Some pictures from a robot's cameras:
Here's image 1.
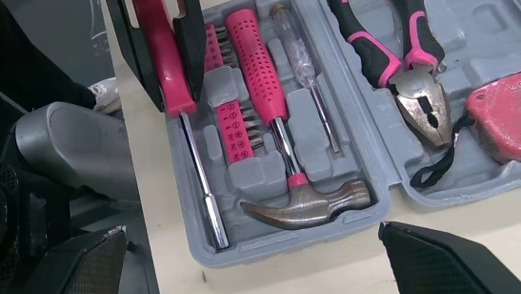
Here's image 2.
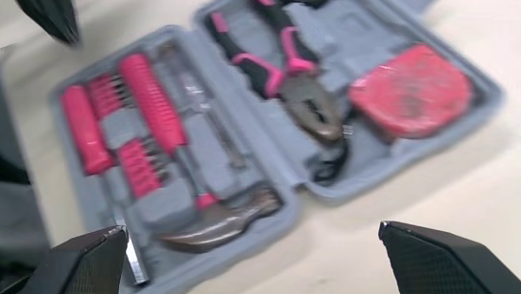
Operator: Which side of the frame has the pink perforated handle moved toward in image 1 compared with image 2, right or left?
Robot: right
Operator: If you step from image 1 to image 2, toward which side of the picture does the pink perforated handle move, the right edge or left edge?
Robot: left edge
